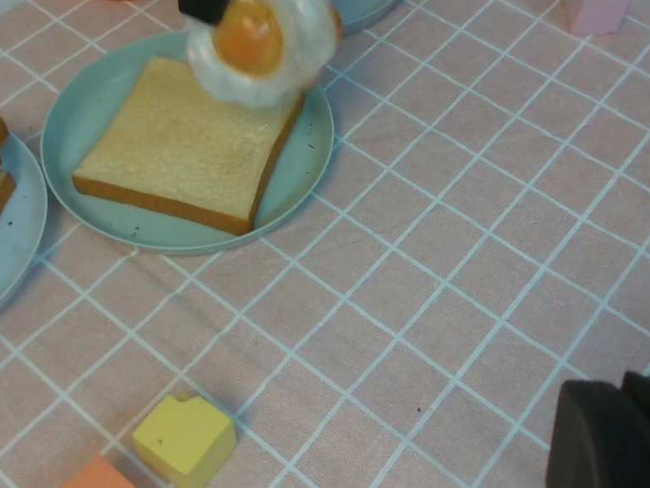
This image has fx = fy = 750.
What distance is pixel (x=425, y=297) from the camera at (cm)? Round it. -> 45
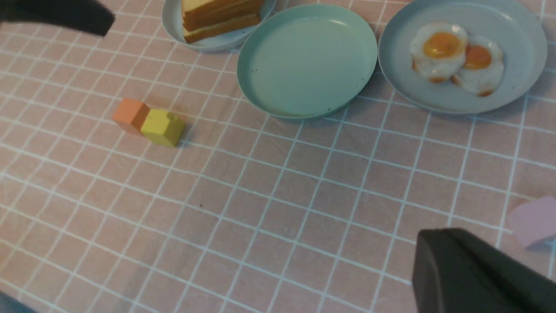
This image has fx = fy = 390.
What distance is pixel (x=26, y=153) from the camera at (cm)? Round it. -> 57
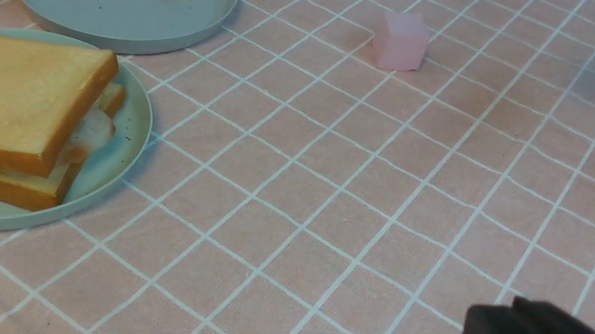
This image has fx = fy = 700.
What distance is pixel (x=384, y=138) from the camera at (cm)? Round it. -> 52
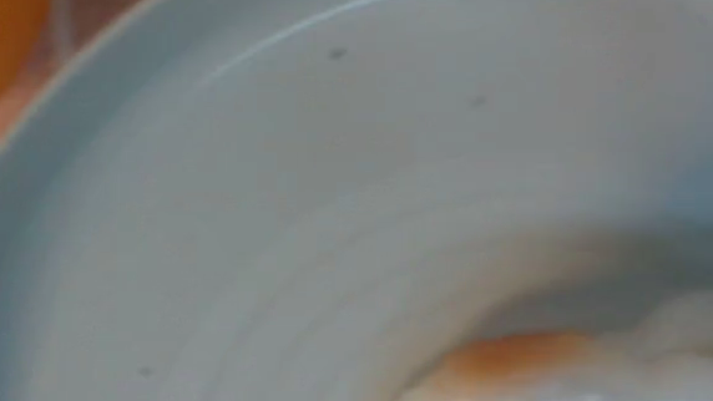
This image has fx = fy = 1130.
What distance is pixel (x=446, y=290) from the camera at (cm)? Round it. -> 17
